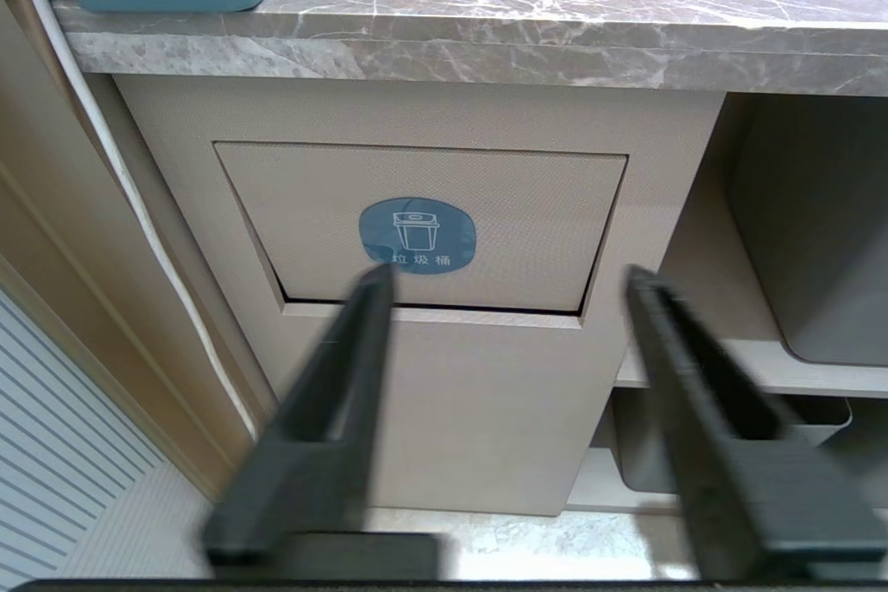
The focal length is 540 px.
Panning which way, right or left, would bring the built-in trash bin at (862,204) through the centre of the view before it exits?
Right.

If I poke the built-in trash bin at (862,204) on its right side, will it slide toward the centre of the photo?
Yes.

